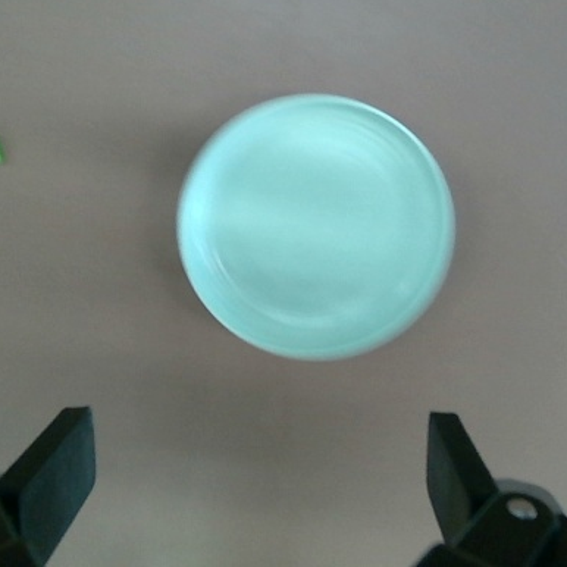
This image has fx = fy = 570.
How far must the arm move sideways so the gripper is aligned with the blue plate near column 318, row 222? In centimeters, please. Use a full sentence. In the left-right direction, the blue plate is displaced from the claw by 2.5 cm right.
What's the remaining forward stroke to the blue plate? In centimeters, please. Use a full sentence. In the pointing direction, the distance still to close between the jaws and the blue plate is 27.5 cm.
